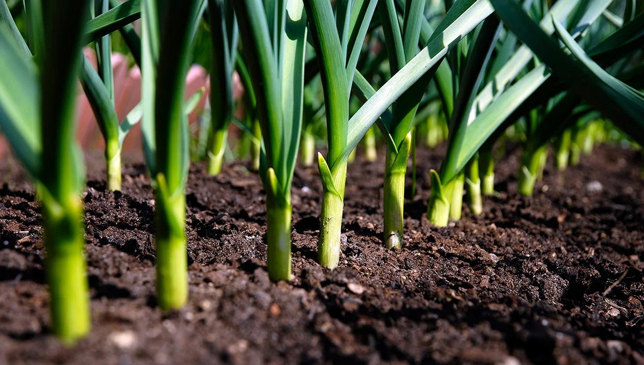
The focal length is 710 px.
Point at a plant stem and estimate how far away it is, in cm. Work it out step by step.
Pixel: (67, 268)
Edge pixels: (41, 185), (72, 342)
Apparent size = √((72 − 41)² + (342 − 185)²) = 160 px
Actual size ≈ 13.0 cm
Distance from the camera = focal length × actual size / apparent size = 710 × 13.0 / 160 = 57.7 cm
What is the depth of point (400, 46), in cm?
76.5
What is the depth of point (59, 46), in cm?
54.4
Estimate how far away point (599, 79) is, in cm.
65.4
